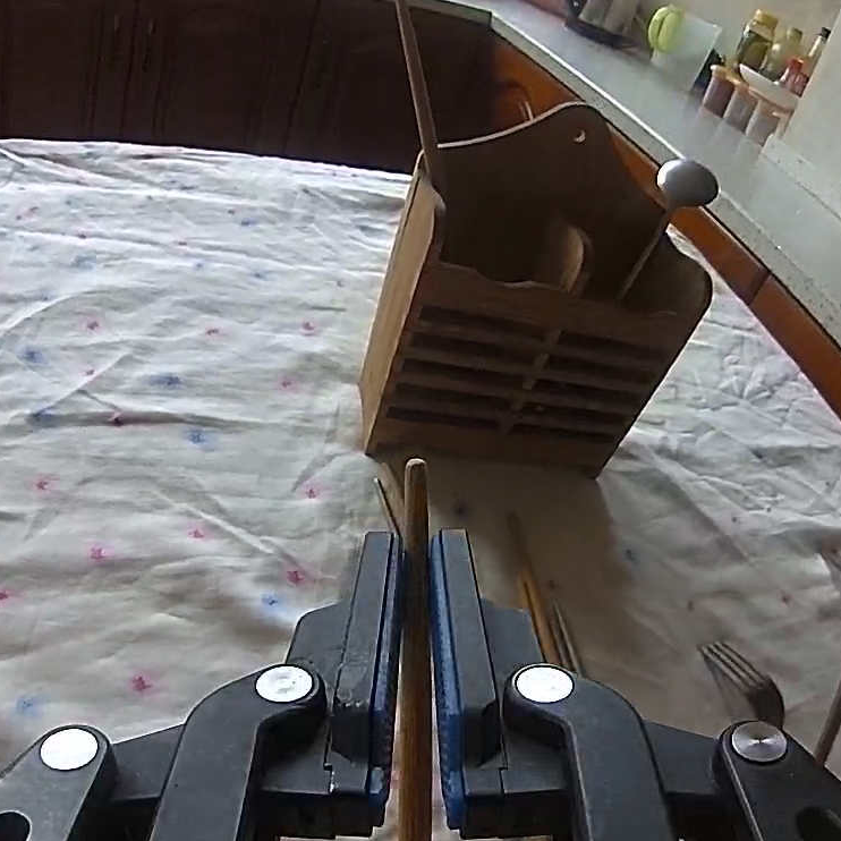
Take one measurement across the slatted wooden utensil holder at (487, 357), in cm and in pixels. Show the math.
Physical size: about 18.8 cm
Edge pixels: (504, 459), (591, 110)
Size in the image = sqrt((591 - 504)^2 + (459 - 110)^2) = 360 px
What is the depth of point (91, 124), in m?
1.273
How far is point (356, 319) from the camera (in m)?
0.445
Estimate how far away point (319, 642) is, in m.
0.094
